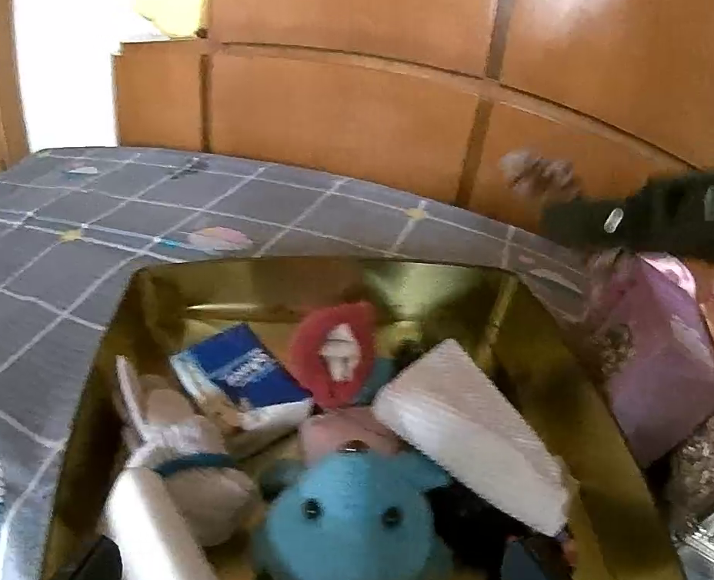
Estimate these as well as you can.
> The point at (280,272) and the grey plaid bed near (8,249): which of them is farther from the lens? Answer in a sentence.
As for the point at (280,272) and the grey plaid bed near (8,249), the farther away is the grey plaid bed near (8,249).
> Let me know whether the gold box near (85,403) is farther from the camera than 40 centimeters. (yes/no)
No.
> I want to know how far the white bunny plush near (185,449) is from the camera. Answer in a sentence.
The depth of the white bunny plush near (185,449) is 19.4 centimeters.
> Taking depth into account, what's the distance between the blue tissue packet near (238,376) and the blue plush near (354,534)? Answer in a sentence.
The distance of the blue tissue packet near (238,376) from the blue plush near (354,534) is about 12.3 centimeters.
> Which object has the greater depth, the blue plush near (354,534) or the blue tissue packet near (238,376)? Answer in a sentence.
Looking at the blue plush near (354,534) and the blue tissue packet near (238,376), the one further back is the blue tissue packet.
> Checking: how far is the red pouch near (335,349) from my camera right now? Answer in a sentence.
Measured from the camera, the red pouch near (335,349) is 24.5 centimeters away.
